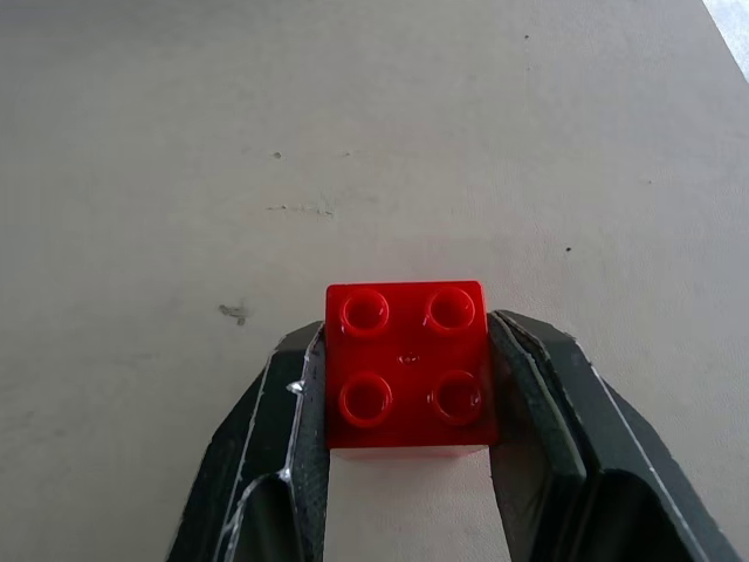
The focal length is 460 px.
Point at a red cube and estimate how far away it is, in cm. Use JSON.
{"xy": [406, 367], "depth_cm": 8.4}
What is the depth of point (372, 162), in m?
0.139
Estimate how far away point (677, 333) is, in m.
0.114
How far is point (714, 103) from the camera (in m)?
0.144
